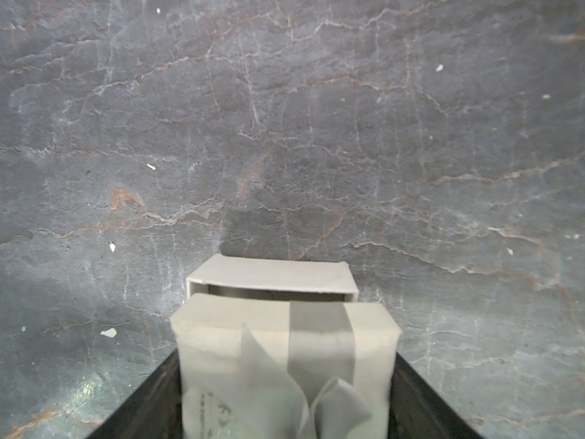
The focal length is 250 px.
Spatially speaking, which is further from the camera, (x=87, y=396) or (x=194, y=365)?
(x=87, y=396)

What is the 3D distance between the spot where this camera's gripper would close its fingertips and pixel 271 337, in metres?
0.03

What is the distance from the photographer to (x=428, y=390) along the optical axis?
0.233 ft

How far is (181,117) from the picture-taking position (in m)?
0.13

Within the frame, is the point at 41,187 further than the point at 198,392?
Yes

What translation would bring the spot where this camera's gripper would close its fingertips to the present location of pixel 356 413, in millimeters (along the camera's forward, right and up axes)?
(-19, 22, -6)

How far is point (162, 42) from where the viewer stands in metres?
0.12

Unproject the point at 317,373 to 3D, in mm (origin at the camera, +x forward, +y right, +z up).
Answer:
(76, 8, -44)

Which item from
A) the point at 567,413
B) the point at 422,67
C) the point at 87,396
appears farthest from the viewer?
the point at 87,396

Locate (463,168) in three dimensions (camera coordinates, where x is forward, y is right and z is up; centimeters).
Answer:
(11.9, 8.1, 2.2)

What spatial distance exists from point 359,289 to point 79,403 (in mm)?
204

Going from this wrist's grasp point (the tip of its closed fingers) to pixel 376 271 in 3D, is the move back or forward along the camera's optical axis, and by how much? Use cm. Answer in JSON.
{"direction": "forward", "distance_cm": 3.6}

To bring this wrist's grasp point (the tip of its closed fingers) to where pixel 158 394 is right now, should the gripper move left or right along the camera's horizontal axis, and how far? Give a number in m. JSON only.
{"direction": "left", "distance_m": 0.036}

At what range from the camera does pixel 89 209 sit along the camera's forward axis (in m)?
0.14

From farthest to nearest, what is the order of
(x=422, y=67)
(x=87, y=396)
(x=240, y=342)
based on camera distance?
(x=87, y=396) > (x=422, y=67) > (x=240, y=342)

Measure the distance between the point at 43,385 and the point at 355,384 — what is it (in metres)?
0.22

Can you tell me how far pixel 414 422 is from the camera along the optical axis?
0.231ft

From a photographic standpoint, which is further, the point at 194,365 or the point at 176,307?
the point at 176,307

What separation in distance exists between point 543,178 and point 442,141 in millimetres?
48

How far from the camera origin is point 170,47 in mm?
122

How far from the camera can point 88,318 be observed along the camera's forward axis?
15.3cm

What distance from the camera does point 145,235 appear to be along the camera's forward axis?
0.460ft

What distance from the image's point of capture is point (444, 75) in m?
0.11

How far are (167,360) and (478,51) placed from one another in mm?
171

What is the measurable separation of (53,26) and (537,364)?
0.994 feet

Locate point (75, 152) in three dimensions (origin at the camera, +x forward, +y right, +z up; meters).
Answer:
(0.136, -0.124, 0.036)

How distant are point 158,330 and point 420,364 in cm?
15.4
